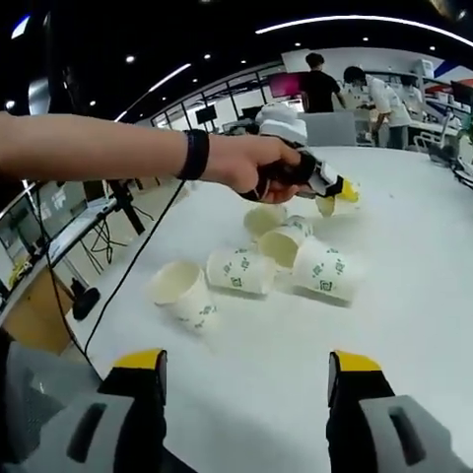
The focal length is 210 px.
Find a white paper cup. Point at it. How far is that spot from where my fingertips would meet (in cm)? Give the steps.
Where the fingertips would meet: pixel (263, 335), depth ≈ 12.8 cm
White paper cup: pixel (263, 217), depth ≈ 36.2 cm
Forward = object depth - fingertip depth = 36.2 - 12.8 = 23.4 cm
Right of the fingertips ≈ 2.0 cm
Down from the fingertips ≈ -11.6 cm
Distance = √(forward² + right² + down²) = √(23.4² + 2.0² + (-11.6)²) = 26.2 cm
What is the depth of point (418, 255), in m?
0.251
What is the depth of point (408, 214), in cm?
33.5
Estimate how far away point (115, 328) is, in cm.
31.2
